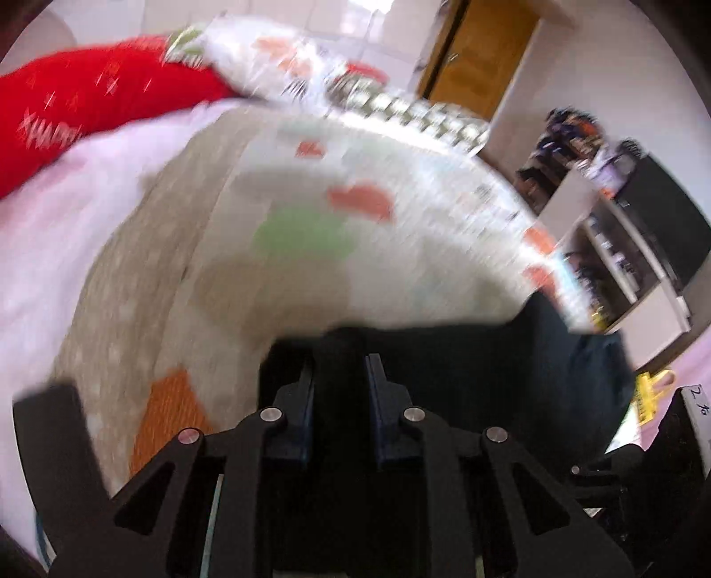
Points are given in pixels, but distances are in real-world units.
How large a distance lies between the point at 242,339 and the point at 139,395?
8.8 centimetres

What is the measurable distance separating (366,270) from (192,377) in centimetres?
17.7

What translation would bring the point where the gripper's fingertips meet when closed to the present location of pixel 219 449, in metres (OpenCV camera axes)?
(-0.036, 0.013, -0.064)

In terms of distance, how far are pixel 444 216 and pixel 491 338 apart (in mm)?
215

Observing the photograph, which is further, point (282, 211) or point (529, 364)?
point (282, 211)

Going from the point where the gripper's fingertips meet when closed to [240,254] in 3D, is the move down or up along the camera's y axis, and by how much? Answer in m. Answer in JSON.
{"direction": "up", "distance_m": 0.068}

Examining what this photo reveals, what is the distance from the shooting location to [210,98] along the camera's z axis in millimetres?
442

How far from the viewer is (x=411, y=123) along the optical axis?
57.2 cm

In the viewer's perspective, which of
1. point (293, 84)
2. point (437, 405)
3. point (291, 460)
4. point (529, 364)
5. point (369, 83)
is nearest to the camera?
point (291, 460)

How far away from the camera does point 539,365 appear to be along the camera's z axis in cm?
20.9

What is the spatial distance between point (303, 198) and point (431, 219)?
17.5 centimetres

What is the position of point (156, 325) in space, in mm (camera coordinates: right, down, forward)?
(-138, 25, 169)

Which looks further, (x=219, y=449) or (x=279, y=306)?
(x=279, y=306)

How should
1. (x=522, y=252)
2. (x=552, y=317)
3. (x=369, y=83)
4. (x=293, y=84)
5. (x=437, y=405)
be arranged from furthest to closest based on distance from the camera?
(x=369, y=83), (x=293, y=84), (x=522, y=252), (x=552, y=317), (x=437, y=405)

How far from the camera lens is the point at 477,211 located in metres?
0.412

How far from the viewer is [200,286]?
0.659 ft

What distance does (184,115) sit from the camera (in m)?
0.414

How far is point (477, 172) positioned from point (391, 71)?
167.2 centimetres

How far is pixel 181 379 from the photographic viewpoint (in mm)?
154

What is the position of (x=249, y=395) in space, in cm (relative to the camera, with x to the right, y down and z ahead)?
(-6.0, 6.7, 16.2)

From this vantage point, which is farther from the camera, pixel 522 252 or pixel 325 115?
pixel 325 115

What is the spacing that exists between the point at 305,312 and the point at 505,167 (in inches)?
117.55

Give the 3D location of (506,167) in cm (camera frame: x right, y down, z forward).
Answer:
(170.2, -128.1, 225.5)

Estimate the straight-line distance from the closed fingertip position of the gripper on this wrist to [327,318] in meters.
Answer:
0.086

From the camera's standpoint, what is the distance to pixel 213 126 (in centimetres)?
37.3

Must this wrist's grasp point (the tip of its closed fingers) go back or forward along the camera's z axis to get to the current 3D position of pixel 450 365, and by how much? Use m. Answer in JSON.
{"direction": "forward", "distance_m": 0.055}

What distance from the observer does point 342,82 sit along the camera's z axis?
0.545 metres
